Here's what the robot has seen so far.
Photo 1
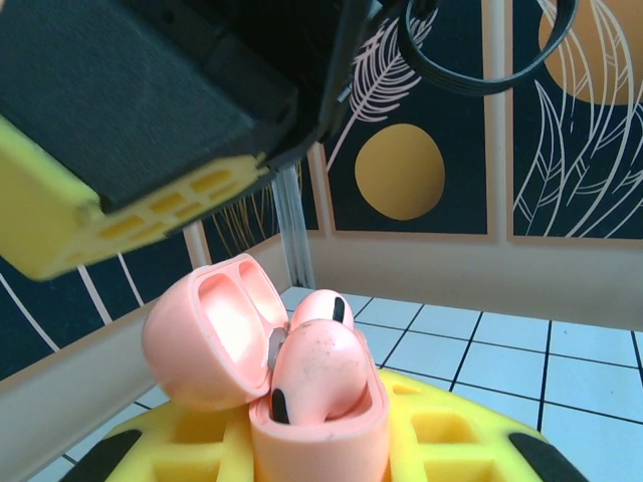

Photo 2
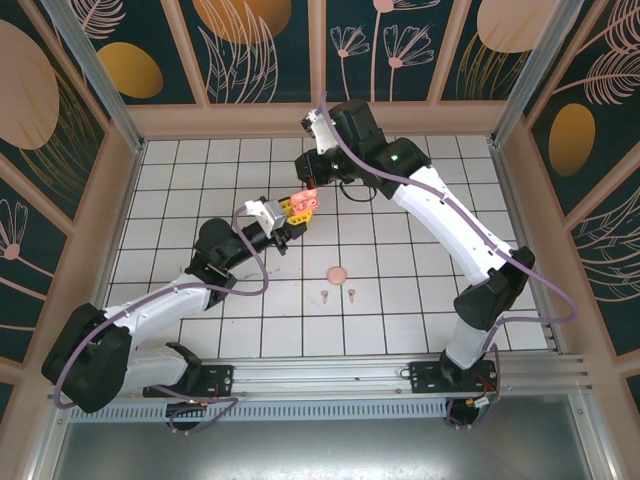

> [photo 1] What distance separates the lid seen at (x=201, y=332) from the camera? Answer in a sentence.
Measured from the camera, the lid seen at (x=201, y=332) is 0.060 m away.
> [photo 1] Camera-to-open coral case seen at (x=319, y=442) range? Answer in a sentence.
The camera is separated from the open coral case seen at (x=319, y=442) by 0.053 m.
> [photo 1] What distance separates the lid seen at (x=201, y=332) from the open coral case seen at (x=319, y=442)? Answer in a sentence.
The estimated distance from the open coral case seen at (x=319, y=442) to the lid seen at (x=201, y=332) is 0.024 m.
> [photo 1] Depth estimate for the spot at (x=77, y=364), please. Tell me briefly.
The scene depth at the spot at (x=77, y=364) is 0.529 m.
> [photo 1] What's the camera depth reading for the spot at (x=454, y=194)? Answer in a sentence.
The spot at (x=454, y=194) appears at a camera distance of 0.701 m.
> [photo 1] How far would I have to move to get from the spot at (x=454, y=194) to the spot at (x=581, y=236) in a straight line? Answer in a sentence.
The distance separating the spot at (x=454, y=194) and the spot at (x=581, y=236) is roughly 0.205 m.
